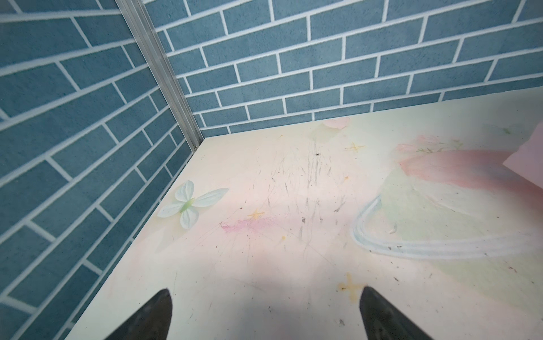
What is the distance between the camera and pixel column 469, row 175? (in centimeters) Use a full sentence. The distance between the lens and pixel column 469, row 175 is 23 centimeters.
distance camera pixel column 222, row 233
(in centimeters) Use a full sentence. Seen from the camera, pixel column 222, row 233 lies at a depth of 25 centimeters.
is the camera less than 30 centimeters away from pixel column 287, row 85 no
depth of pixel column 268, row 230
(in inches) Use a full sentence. The estimated depth of pixel column 268, row 230 from the camera is 9 inches.
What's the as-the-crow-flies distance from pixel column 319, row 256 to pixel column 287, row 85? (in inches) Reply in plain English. Straight-line distance, pixel column 319, row 256 to pixel column 287, row 85: 13 inches.
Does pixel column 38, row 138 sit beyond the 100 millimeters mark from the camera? yes
